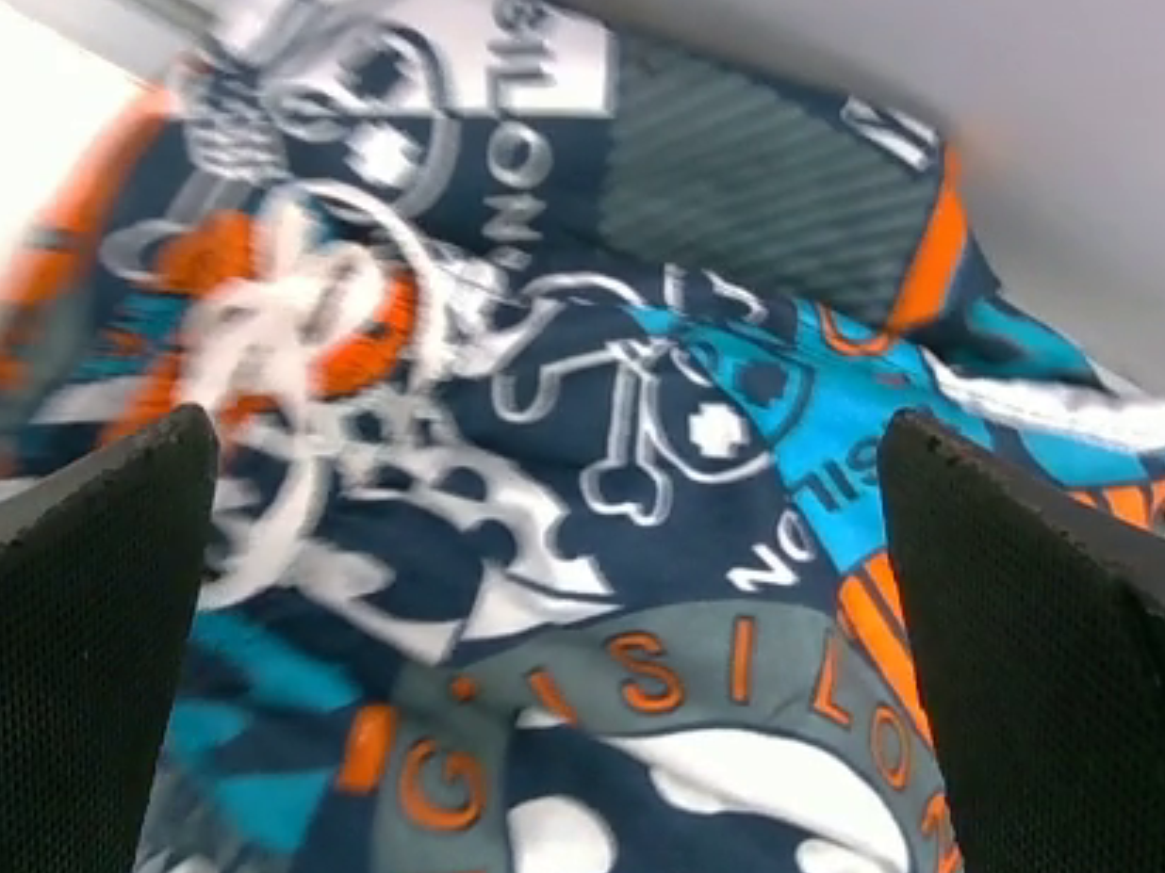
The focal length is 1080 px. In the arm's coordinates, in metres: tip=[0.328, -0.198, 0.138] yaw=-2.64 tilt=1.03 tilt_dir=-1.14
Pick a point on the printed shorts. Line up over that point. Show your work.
Printed shorts: at (589, 673)
Where the gripper would land: (509, 499)
Error right in the picture ≈ 0.019 m
Error up in the picture ≈ -0.044 m
Picture right, in the arm's axes = (cos(yaw), sin(yaw)) = (cos(-2.64), sin(-2.64)) = (-0.877, -0.481)
Picture up, in the arm's axes = (-sin(yaw), cos(yaw)) = (0.481, -0.877)
Move = error right × picture right + error up × picture up = 0.019 × (-0.877, -0.481) + (-0.044) × (0.481, -0.877) = (-0.038, 0.029) m
Goal = tip + move = (0.328, -0.198) + (-0.038, 0.029) = (0.290, -0.169) m
Length of the move = √((-0.038)² + 0.029²) = 0.048 m
Lined up before the move (within 0.02 m)? 0.048 ≥ 0.02, so no
